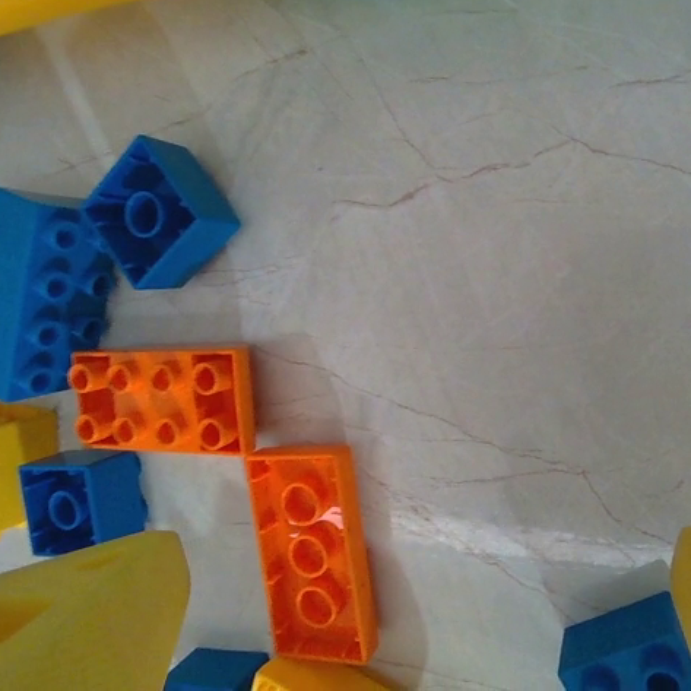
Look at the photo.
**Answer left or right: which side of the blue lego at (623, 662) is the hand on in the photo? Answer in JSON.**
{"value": "left"}

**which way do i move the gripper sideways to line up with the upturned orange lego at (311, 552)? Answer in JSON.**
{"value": "left"}

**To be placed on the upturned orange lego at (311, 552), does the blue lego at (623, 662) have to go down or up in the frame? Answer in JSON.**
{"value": "up"}

